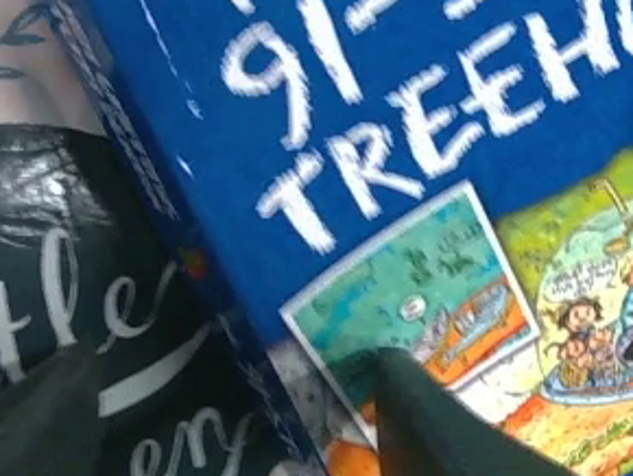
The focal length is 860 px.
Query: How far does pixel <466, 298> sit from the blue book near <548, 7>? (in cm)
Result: 4.9 centimeters
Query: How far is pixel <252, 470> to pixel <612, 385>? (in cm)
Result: 7.2 centimeters
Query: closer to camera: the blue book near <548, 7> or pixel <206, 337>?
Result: The blue book near <548, 7>
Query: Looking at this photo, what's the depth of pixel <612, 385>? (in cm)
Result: 16.7 centimeters
